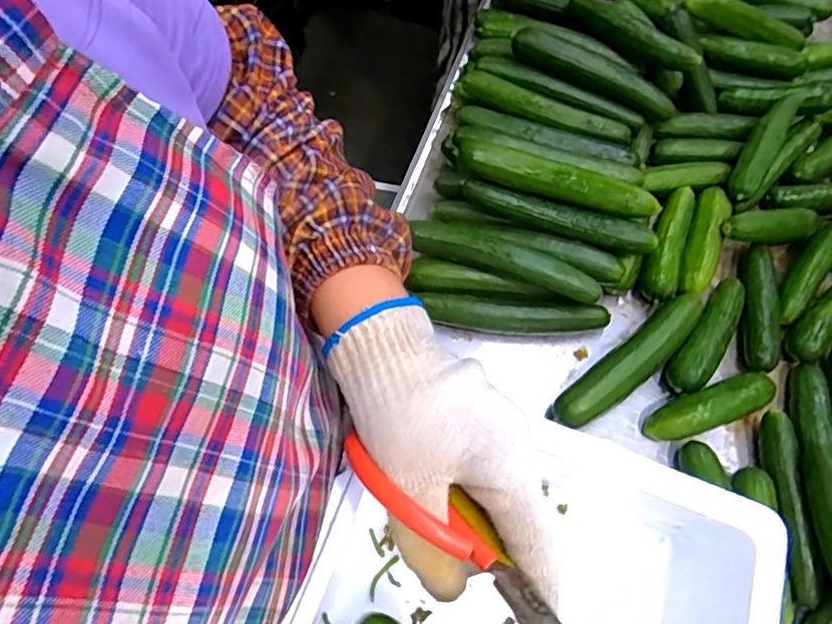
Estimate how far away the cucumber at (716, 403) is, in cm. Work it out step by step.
Opposite edges: (642, 432), (775, 384)
Physical size ≈ 12.1 cm
Size in the image = √((775 - 642)² + (432 - 384)²) = 141 px
Focal length ≈ 560 px
Depth = focal length · physical size / size in the image = 560 · 12.1 / 141 = 48.1 cm
